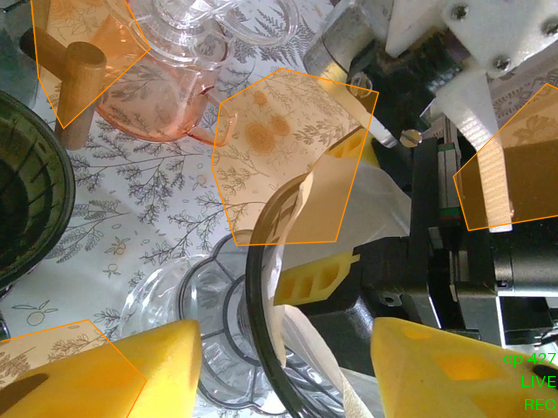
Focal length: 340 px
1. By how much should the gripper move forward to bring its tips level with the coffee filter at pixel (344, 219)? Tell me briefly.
About 0.063 m.
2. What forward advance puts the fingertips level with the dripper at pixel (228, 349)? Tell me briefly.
About 0.050 m, forward only.
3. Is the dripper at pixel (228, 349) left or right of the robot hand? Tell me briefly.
My answer: left.
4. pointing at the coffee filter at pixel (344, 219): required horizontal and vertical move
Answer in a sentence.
Slide 0.025 m right and 0.003 m up.
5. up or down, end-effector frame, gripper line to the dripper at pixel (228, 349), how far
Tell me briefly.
0.063 m down in the wrist view.
